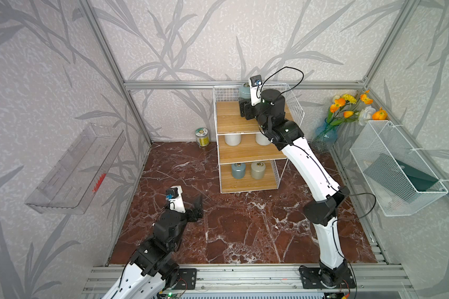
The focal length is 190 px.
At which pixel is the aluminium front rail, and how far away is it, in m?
(393, 278), 0.764 m
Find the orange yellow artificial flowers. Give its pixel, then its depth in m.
(345, 108), 1.058 m
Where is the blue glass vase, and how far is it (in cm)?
(324, 138), 112.6 cm
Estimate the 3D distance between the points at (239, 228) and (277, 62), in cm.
78.8
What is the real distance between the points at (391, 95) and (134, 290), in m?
1.165
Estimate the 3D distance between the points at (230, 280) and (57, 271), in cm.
58.7
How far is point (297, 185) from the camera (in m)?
1.031
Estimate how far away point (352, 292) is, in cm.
71.3
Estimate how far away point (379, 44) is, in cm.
84.2
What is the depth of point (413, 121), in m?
0.736
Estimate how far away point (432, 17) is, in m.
0.663
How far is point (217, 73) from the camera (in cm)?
94.0
